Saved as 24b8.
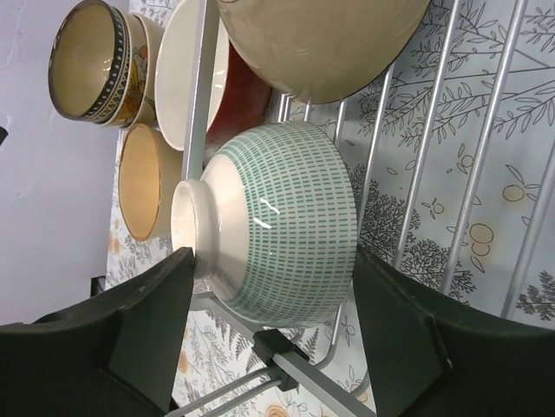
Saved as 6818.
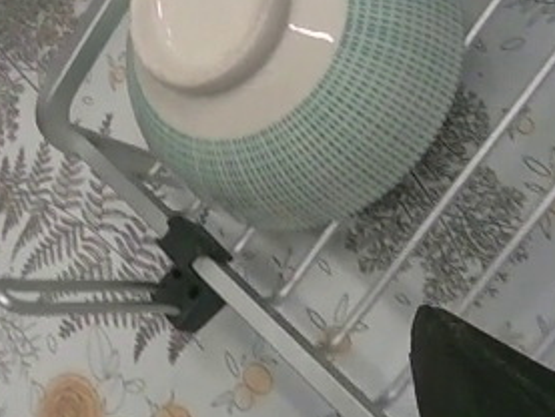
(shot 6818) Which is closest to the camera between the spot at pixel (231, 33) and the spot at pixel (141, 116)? The spot at pixel (231, 33)
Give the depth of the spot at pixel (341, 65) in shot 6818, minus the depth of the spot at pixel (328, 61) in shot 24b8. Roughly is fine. 3 inches
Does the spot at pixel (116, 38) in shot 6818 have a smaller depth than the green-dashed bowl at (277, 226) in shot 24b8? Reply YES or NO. NO
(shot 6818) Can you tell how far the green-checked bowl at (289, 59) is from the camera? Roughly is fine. Roughly 8 inches
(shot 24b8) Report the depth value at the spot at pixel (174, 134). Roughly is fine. Roughly 11 inches
